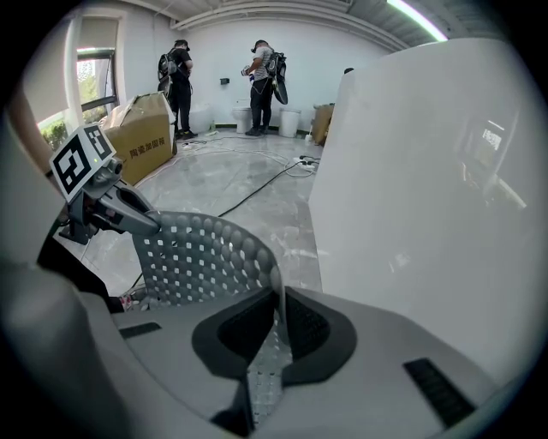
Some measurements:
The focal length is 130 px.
> Along the viewing direction, how far away is the spot at pixel (366,177) in inches?
That's 9.3 in.
> What distance separates the spot at pixel (235,162) from the camera in inches?
About 37.7 in.
> Need the farther of the spot at pixel (355,272) and the spot at pixel (385,168) from the camera.
The spot at pixel (355,272), by depth.
> How much greater is the camera distance to the spot at pixel (216,122) than to the spot at pixel (310,319) in inches?
83.9 in more distance.
> Straight-line distance, the spot at pixel (216,122) to the spot at pixel (355,272) in inches?
Just about 130.4 in.
> Is the spot at pixel (330,176) nearer than 9 in to the camera or not?
No
> Measure how far the spot at pixel (310,319) and the spot at pixel (235,162) are from each other. Measure in inches.
Looks like 43.3 in.
